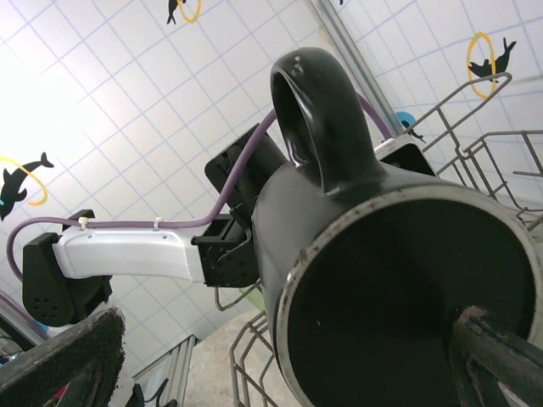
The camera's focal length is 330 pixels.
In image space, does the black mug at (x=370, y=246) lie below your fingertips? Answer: No.
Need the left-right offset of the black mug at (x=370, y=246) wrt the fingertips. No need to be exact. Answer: Should be 1 in right.
